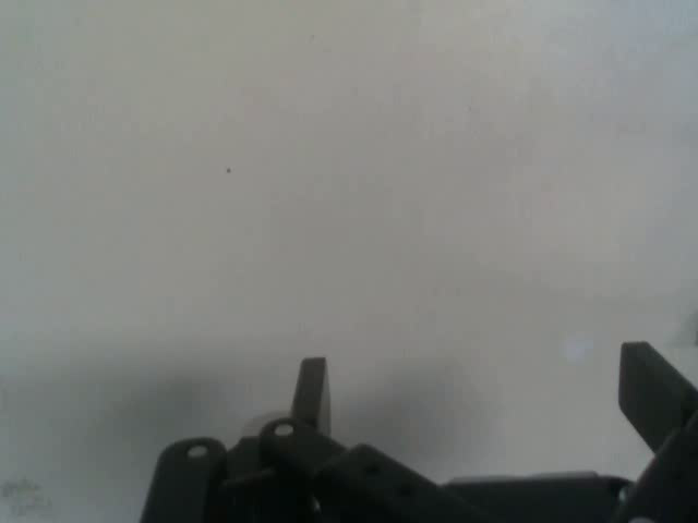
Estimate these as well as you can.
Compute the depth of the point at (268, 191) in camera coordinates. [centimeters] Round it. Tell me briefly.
Estimated at 28 cm.
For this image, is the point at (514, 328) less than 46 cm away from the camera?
yes
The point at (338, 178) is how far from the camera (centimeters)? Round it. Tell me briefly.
Around 28 cm.
